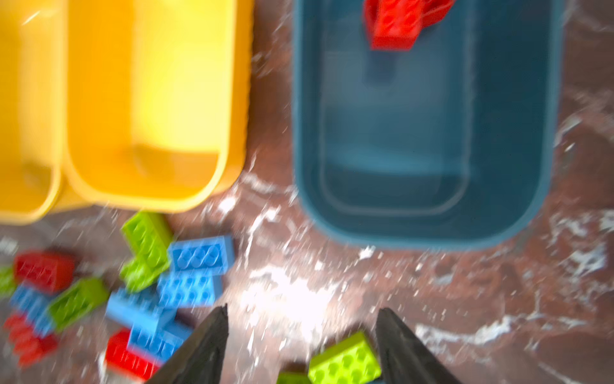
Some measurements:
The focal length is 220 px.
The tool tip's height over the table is 13.6 centimeters.
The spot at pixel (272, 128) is 0.0 centimeters above the table.
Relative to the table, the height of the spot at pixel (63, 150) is 6.6 centimeters.
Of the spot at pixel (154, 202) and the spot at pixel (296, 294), the spot at pixel (154, 202) is higher.
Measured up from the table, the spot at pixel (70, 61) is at 6.2 centimeters.
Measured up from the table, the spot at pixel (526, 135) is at 5.4 centimeters.
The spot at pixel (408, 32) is 4.5 centimeters above the table.
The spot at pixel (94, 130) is 4.5 centimeters above the table.
